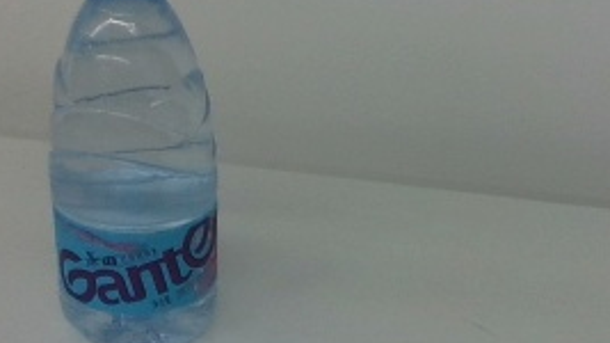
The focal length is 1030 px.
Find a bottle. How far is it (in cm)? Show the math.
Pixel: (131, 97)
Edges: (53, 141), (213, 141)
Apparent size = 213 − 53 = 160 px
True size ≈ 6.0 cm
Distance from the camera = focal length × true size / apparent size = 1030 × 6.0 / 160 = 38.6 cm
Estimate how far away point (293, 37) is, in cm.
62.1
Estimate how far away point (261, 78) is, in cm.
63.5
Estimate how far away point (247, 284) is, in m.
0.496
